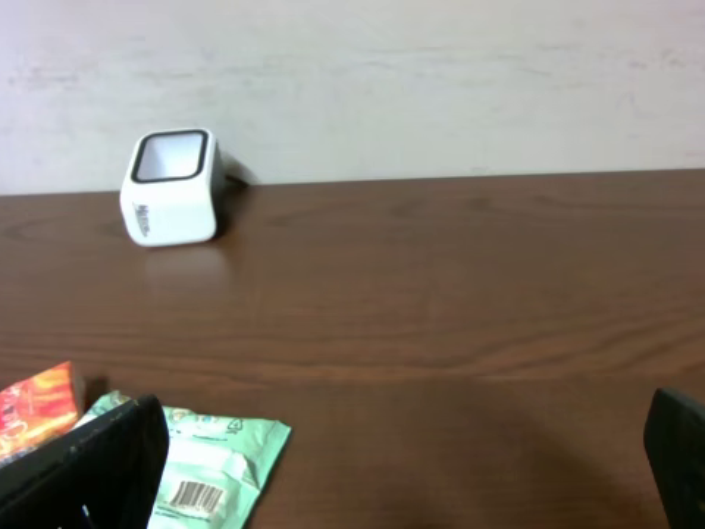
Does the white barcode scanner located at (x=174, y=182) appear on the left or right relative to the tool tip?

Left.

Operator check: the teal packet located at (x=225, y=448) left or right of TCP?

Left.

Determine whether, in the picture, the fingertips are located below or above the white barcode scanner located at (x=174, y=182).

Below.

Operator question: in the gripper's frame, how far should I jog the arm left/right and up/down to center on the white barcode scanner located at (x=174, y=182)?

Left: 22.5cm, then down: 5.2cm.

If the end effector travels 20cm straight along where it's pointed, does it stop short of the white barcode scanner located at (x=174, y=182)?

Yes.

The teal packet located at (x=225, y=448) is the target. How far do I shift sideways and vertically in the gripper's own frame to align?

Left: 9.4cm, then down: 12.5cm.

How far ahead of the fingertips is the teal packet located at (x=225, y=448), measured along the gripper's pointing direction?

About 11.7cm.

